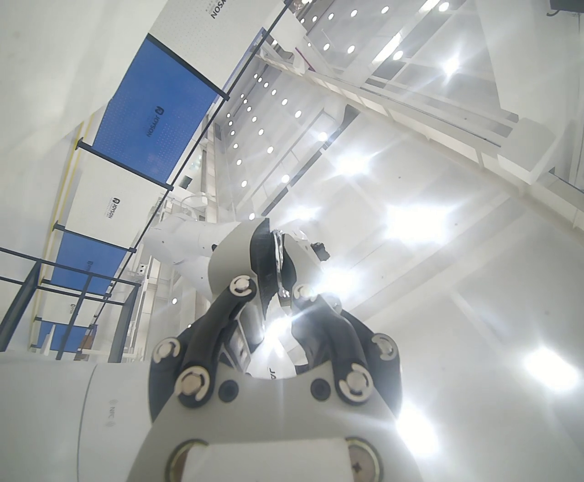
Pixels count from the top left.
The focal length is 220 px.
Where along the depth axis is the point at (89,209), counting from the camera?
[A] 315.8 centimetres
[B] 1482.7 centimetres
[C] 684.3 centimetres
[A]
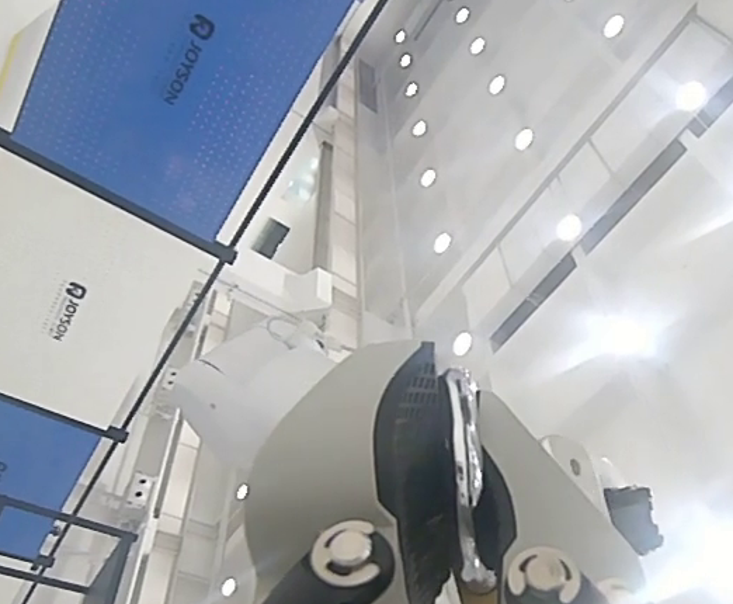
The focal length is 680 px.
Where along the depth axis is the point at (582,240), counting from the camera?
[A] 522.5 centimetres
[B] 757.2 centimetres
[B]
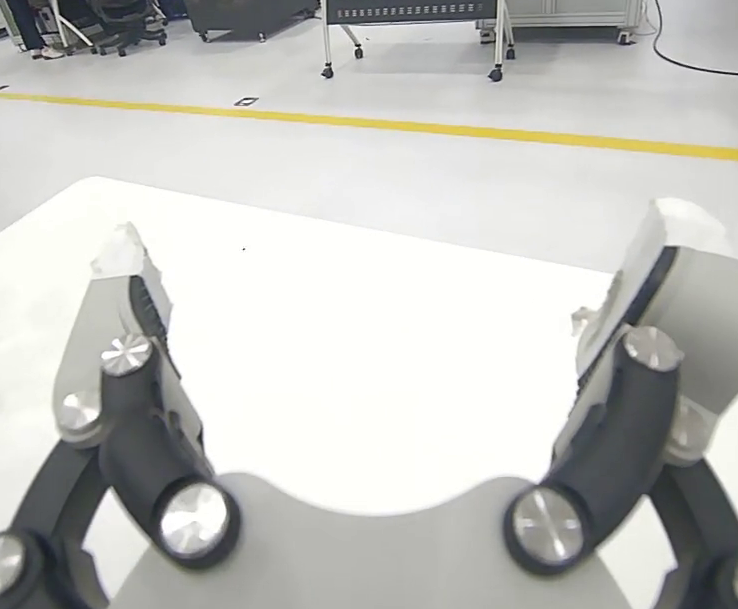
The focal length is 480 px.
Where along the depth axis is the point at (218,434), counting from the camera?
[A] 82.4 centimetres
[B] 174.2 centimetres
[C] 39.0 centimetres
[C]
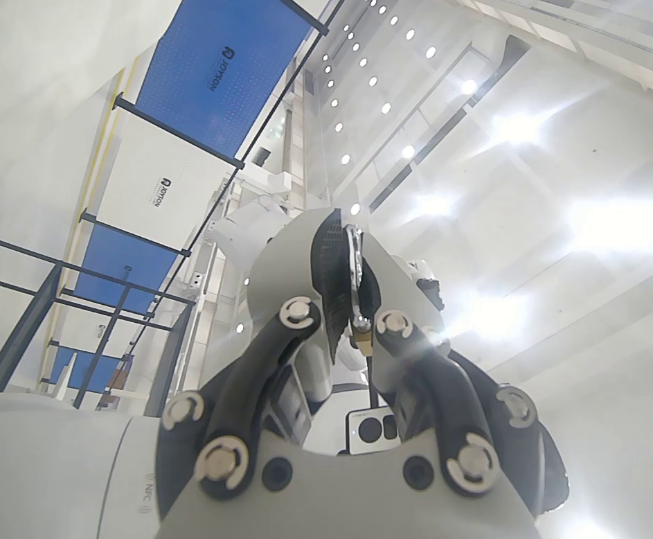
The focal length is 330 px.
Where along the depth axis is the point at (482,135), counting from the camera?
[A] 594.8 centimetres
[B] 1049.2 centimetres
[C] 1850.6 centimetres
[A]
